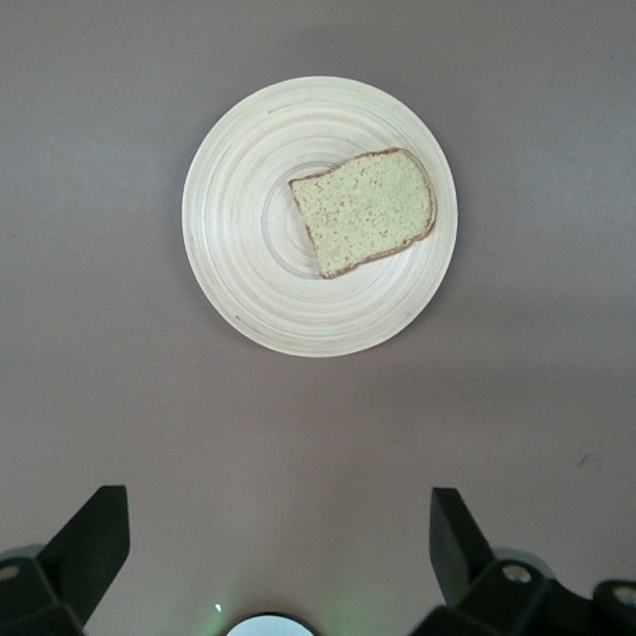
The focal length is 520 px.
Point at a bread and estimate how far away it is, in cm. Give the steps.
Location: (365, 208)
Opposite edges: (307, 231), (430, 185)
Span in pixels = sqrt((430 - 307)**2 + (231 - 185)**2) = 131 px
True span ~ 14.2 cm
Distance from the camera = focal length * true span / span in pixels = 520 * 14.2 / 131 = 56.4 cm
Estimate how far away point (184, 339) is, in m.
0.635
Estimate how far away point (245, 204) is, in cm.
58.6
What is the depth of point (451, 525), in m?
0.127
